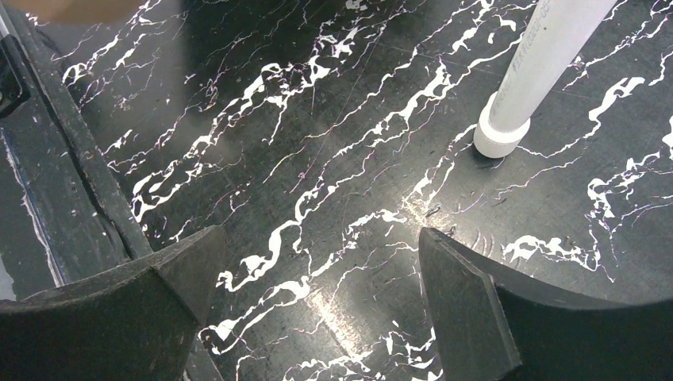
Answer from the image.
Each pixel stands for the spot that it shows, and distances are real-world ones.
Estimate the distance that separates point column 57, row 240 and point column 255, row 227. About 0.235 m.
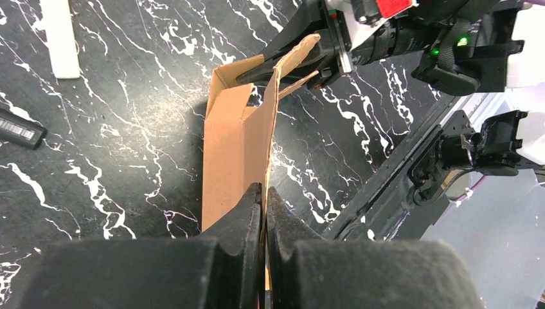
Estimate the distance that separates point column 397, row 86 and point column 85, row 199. About 0.501 m.
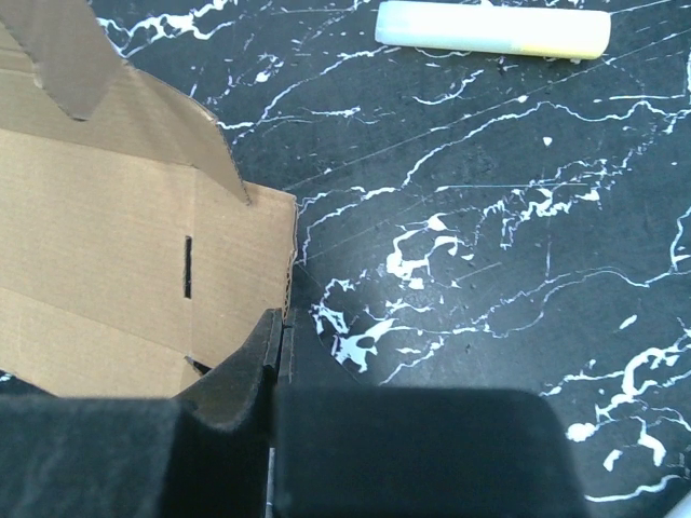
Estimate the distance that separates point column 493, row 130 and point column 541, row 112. About 0.027 m.
